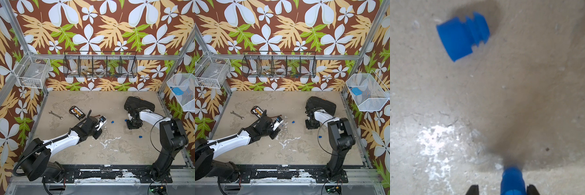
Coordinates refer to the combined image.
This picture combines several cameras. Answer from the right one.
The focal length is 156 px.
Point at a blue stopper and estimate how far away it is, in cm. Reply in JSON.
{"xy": [513, 190], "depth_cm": 8.9}
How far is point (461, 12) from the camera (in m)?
0.075
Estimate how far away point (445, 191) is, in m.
0.113
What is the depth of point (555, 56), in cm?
8.3
